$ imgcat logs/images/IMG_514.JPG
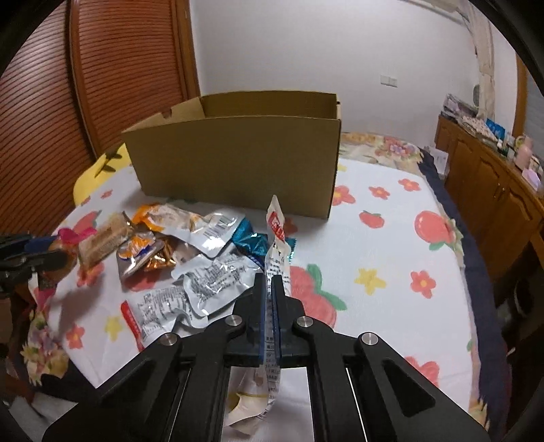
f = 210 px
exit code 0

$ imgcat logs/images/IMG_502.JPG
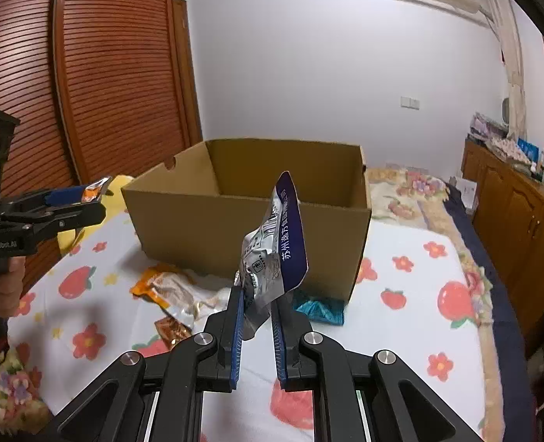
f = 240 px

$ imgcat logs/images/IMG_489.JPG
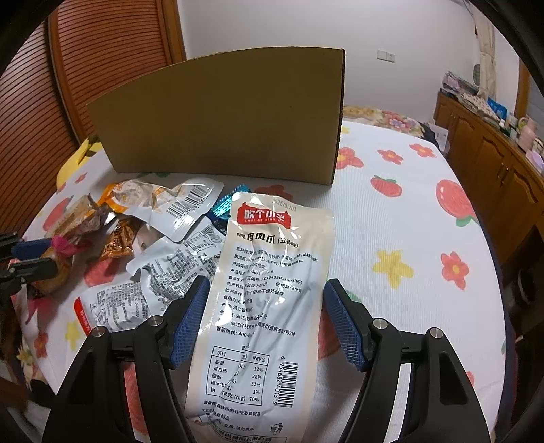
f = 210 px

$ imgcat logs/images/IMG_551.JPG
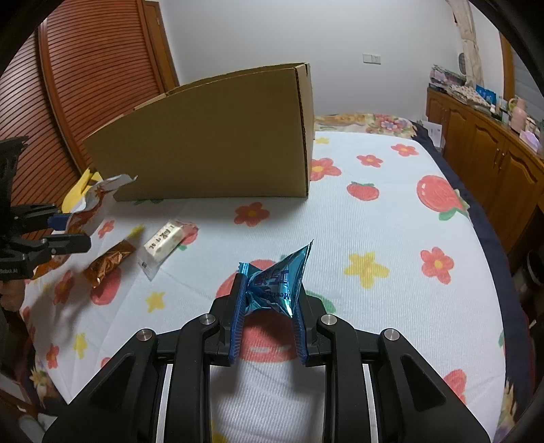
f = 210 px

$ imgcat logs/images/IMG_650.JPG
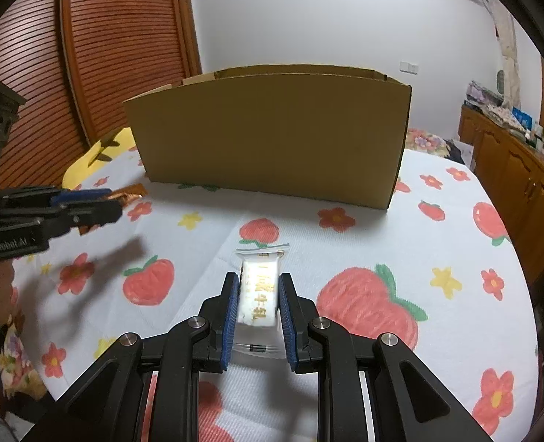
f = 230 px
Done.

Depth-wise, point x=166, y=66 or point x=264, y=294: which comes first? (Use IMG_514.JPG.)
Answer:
Point x=264, y=294
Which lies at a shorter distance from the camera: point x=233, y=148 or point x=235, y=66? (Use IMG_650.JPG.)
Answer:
Point x=233, y=148
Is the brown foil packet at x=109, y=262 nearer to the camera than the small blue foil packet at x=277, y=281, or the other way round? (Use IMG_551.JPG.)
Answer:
The small blue foil packet
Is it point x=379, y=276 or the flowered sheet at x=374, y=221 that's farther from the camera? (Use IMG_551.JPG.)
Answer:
The flowered sheet at x=374, y=221
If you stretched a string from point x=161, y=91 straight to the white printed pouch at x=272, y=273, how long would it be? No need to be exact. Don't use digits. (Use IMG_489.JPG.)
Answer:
Seven inches
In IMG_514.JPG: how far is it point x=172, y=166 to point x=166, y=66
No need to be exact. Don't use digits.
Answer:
Forty-three inches
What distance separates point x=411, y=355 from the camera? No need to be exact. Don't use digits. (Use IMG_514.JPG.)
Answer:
Five inches
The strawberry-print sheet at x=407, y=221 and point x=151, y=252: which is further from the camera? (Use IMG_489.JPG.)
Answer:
The strawberry-print sheet at x=407, y=221
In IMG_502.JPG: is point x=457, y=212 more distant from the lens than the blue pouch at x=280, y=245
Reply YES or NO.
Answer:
YES
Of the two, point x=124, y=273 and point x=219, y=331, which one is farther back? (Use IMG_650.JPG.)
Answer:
Point x=124, y=273
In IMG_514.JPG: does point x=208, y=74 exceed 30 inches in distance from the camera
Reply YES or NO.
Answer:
YES
